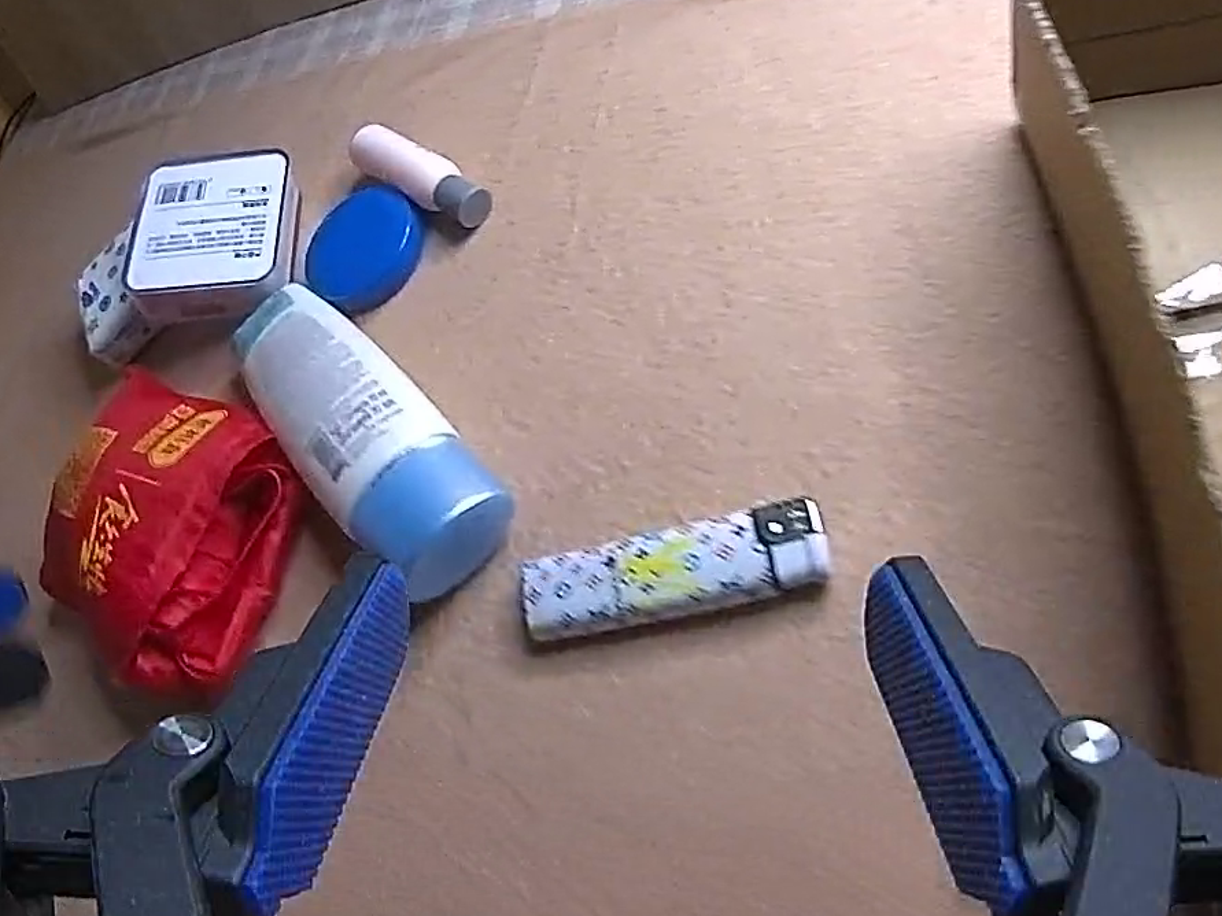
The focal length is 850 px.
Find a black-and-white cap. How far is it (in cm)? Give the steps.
Location: (792, 546)
Edge pixels: (782, 502), (805, 586)
Size in the image = sqrt((805 - 782)^2 + (586 - 502)^2) = 87 px
True size ≈ 2.2 cm
Distance from the camera = focal length * true size / size in the image = 850 * 2.2 / 87 = 21.5 cm
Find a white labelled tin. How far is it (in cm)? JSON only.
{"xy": [216, 224], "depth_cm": 31.1}
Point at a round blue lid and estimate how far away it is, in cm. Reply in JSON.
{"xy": [364, 250], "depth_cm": 30.4}
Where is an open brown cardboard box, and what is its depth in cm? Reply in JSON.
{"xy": [1096, 220], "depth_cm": 17.5}
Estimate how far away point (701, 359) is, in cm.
24.7
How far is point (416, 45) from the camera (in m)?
0.37
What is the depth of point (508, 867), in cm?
19.7
